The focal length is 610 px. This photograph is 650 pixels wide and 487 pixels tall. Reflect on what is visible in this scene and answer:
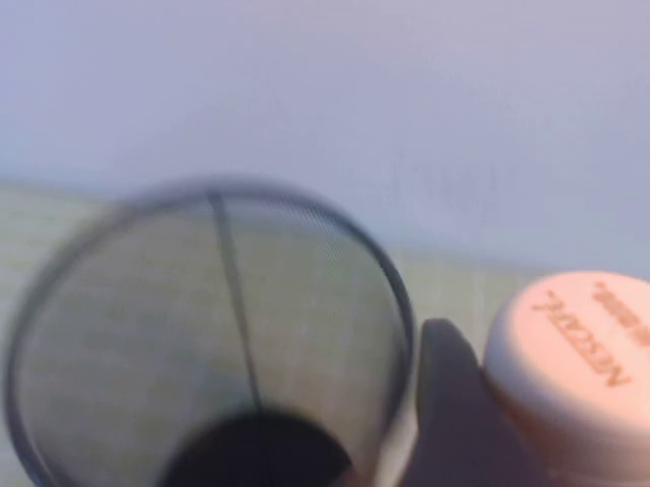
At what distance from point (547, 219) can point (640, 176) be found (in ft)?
0.334

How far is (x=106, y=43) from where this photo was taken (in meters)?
0.665

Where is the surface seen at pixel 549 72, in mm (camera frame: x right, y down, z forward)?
(216, -176, 593)

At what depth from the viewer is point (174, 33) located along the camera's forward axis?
2.111ft

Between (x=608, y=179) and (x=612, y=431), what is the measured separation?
2.092ft

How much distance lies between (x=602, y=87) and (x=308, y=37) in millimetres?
288

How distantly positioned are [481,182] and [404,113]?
0.389ft

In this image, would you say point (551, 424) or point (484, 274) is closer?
point (551, 424)

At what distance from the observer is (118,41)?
0.661 metres

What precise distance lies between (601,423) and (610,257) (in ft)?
2.280

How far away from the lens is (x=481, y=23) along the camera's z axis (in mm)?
577

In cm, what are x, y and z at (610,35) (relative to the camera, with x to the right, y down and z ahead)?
(26.0, -20.0, 56.0)

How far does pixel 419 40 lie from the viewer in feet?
1.962

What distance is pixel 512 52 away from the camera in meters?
0.588

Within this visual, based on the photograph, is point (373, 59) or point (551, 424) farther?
point (373, 59)

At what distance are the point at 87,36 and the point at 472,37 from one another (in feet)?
1.316

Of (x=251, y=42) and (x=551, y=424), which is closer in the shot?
(x=551, y=424)

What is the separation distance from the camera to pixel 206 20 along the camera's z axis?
0.627 metres

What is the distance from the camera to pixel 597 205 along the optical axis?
0.674 meters

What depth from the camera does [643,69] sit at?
1.882ft

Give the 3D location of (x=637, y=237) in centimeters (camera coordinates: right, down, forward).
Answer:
(34.8, -2.1, 68.9)
